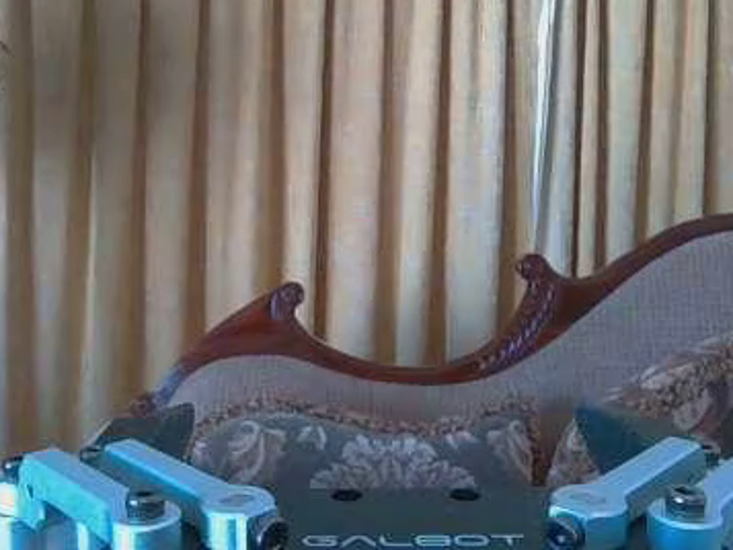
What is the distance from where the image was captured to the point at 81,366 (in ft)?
7.856

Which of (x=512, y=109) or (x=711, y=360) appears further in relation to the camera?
(x=512, y=109)

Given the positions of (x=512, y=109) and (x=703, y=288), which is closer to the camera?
(x=703, y=288)

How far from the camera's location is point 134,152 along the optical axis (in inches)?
91.58

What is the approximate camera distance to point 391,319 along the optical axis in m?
2.417

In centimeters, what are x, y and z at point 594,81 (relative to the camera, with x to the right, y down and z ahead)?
(67.9, -58.0, 240.3)

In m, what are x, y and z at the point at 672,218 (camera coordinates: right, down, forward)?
(0.911, -0.170, 2.428)

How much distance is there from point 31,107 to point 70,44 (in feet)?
0.706

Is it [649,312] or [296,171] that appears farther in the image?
[296,171]

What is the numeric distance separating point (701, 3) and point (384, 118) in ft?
3.373

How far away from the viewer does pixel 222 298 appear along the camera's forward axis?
2.383 metres

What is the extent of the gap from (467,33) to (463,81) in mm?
138

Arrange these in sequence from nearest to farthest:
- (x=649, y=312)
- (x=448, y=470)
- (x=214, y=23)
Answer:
(x=448, y=470) < (x=649, y=312) < (x=214, y=23)

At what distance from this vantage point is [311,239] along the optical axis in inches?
93.59

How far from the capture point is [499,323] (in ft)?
7.916

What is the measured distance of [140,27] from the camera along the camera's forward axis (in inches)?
89.98

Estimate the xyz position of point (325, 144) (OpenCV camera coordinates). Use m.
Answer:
(-0.121, -0.382, 2.350)

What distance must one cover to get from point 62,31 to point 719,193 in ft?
6.605

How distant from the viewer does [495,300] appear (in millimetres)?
2402

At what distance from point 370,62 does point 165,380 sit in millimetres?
1099

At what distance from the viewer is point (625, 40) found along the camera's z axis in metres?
2.408

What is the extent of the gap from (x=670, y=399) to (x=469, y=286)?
0.853 metres

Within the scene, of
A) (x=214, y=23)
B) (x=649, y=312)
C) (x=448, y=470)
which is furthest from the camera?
(x=214, y=23)
